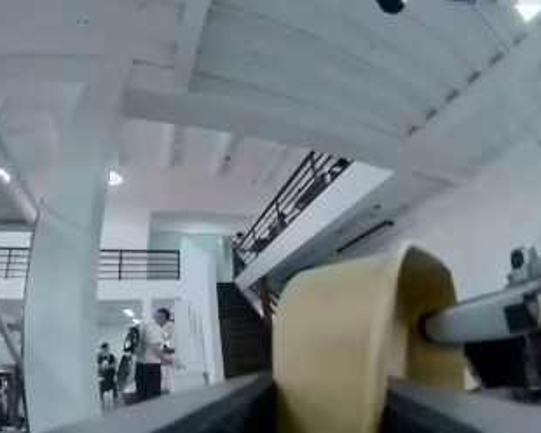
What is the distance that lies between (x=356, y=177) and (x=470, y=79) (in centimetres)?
154.1

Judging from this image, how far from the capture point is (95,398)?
0.78m

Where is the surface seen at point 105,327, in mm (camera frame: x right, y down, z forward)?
(-3739, 2370, 5129)

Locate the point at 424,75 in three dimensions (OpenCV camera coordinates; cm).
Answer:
(111.2, -107.7, 167.8)

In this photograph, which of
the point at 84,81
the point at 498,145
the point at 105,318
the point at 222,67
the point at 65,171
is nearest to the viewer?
the point at 65,171

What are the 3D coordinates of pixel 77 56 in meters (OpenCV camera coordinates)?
(-1.156, -0.975, 1.313)

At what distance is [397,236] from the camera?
3614 mm

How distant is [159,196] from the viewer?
20.469 feet

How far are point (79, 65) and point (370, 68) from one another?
5.943 ft

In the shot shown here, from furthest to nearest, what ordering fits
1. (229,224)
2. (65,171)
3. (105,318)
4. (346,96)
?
(229,224), (105,318), (346,96), (65,171)

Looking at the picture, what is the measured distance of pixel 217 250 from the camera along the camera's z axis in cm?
652.1

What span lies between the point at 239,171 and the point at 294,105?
17.063 feet

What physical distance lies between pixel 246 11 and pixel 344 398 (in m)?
1.71

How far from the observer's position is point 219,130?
174.2 centimetres

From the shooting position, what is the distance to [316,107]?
1.93m

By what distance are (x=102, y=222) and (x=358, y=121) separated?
196.4 cm

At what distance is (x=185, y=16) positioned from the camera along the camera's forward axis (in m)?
1.13

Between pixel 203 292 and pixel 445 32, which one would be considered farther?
pixel 203 292

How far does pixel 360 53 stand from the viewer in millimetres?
1548

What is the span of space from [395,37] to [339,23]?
0.38 m

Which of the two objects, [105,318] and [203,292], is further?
[105,318]

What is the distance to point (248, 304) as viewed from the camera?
5.17 m

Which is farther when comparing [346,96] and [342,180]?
[342,180]
